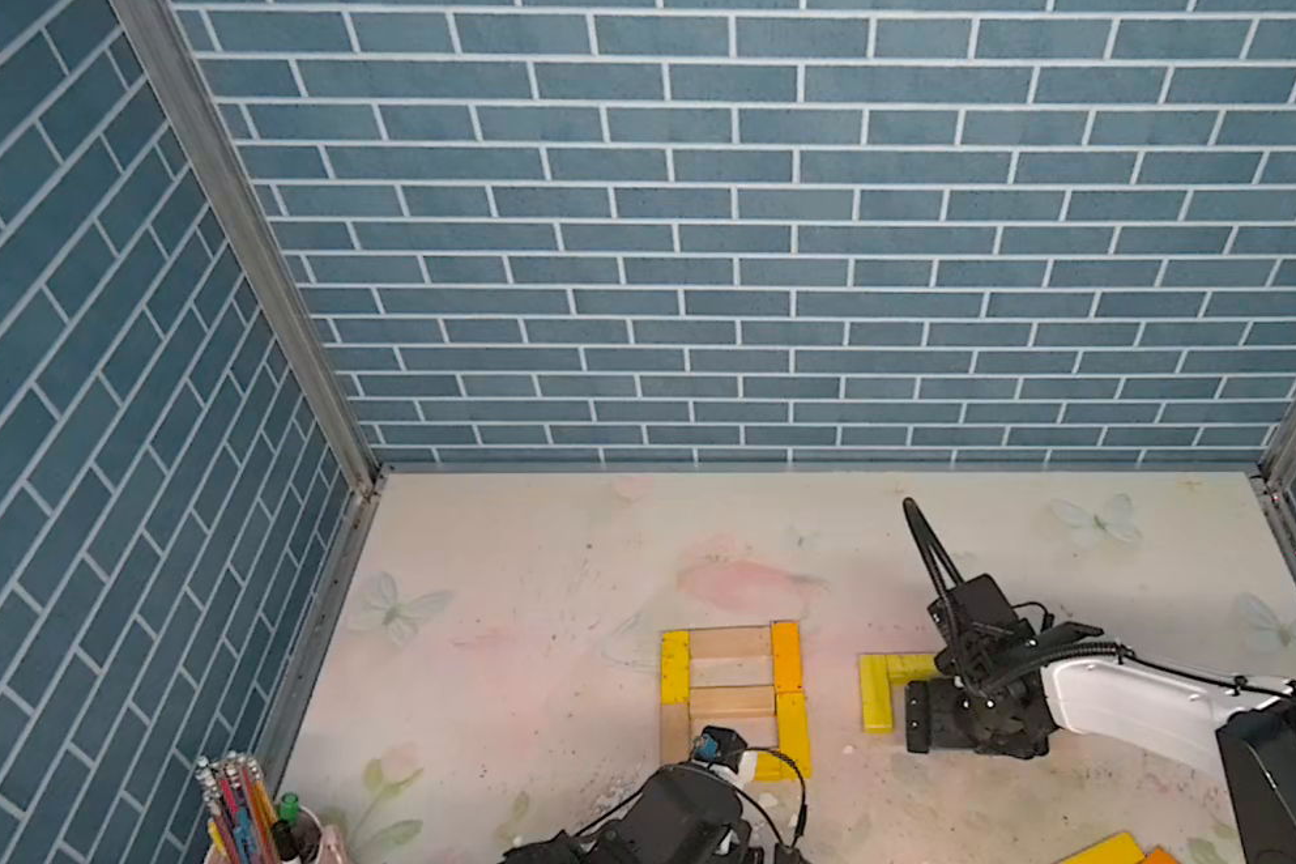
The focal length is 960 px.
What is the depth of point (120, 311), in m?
0.825
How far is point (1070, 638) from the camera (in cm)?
72.4
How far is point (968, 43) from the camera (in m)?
0.865
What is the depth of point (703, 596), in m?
1.114
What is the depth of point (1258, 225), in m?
1.011
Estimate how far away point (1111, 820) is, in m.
0.937
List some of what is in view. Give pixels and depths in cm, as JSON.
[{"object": "tan wooden block", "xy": [673, 719], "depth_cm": 99.6}, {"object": "tan wooden block", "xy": [707, 643], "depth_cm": 105.6}, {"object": "yellow block", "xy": [676, 647], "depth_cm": 105.2}, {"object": "tan wooden block diagonal", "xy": [703, 698], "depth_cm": 100.8}, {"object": "yellow block", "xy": [793, 719], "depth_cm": 99.4}, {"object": "yellow block diagonal", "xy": [1103, 862], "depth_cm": 90.2}]
